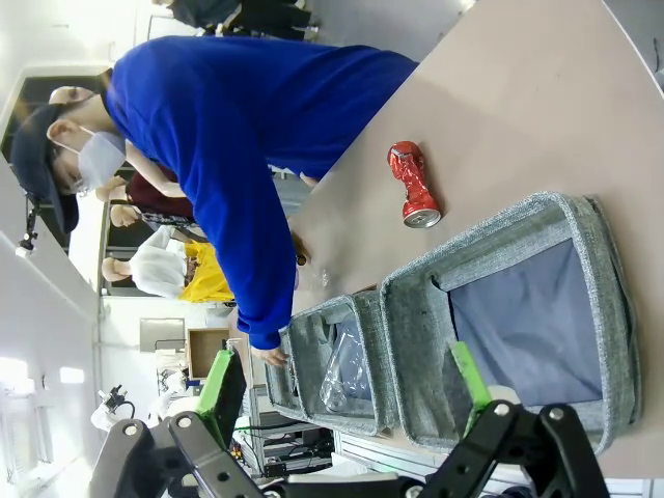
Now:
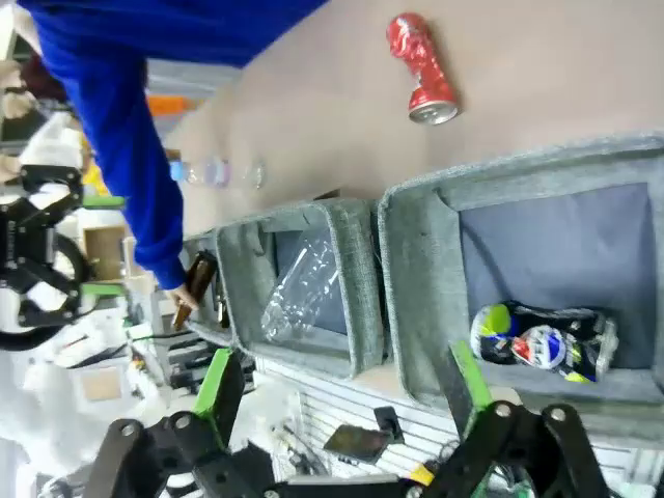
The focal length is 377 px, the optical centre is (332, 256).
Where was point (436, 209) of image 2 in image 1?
[432, 292]
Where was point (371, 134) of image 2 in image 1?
[393, 239]
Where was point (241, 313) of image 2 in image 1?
[307, 390]
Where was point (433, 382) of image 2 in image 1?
[433, 428]
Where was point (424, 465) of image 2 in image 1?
out of view
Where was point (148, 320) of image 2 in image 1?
[247, 413]
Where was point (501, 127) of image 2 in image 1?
[471, 220]
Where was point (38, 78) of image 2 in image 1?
[144, 194]
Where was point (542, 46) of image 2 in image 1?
[491, 147]
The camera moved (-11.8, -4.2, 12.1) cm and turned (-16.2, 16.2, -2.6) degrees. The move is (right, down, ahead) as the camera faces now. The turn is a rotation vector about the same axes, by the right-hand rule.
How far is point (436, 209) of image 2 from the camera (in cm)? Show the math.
In image 1: (432, 292)
Lens distortion: small
With the camera's turn undone = (432, 292) rotated by (16.2, -16.2, 2.6) degrees = (324, 186)
Parallax in x = 324 - 436 = -112 px
Pixels from centre = 324 - 332 = -8 px
Depth = (focal length * move right - pixels from centre * move ahead) / parallax = (377 * (-11.8) - (-8) * 12.1) / (-112) = (-4448.6 - (-96.8)) / (-112) = -4351.8 / (-112) = 38.9 cm
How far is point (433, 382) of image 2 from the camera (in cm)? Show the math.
In image 1: (433, 428)
Lens distortion: too large to triangulate
Depth by eye ~ 37.0 cm
